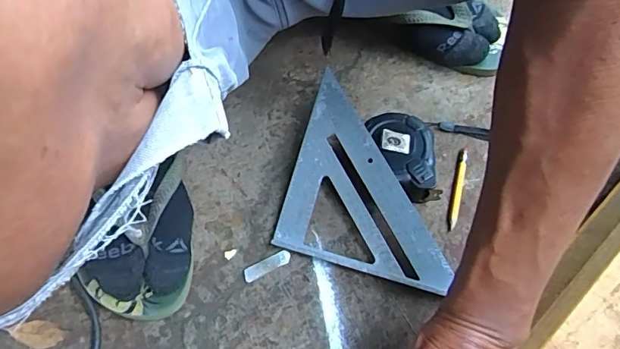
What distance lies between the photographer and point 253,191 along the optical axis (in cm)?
46.0

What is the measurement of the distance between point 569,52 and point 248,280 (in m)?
0.307

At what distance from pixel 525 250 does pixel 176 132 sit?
0.685ft

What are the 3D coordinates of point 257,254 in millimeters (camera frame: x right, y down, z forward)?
(-50, 76, 430)

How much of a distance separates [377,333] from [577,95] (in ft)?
0.851

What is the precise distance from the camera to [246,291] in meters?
0.410

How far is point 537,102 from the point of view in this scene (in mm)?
226

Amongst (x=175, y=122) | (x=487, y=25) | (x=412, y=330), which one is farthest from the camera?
(x=487, y=25)

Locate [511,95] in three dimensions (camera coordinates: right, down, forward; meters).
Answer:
(0.108, -0.042, 0.243)

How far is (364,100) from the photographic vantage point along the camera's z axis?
1.675ft

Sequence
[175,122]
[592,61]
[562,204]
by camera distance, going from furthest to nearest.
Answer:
[562,204]
[592,61]
[175,122]

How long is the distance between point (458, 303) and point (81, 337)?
31.7 centimetres

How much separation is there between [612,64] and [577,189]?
0.221 ft

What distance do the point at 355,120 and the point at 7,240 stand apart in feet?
1.201

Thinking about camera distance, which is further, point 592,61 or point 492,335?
point 492,335

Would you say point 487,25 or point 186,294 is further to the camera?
point 487,25

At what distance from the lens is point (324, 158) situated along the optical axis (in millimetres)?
432

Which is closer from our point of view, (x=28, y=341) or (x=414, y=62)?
(x=28, y=341)

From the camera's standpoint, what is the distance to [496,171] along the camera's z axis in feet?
0.875

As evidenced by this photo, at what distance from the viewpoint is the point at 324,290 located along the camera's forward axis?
410 mm

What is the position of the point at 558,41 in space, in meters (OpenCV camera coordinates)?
(0.114, -0.061, 0.208)

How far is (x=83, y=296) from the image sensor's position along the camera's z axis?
1.317ft

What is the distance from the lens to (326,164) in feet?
1.415
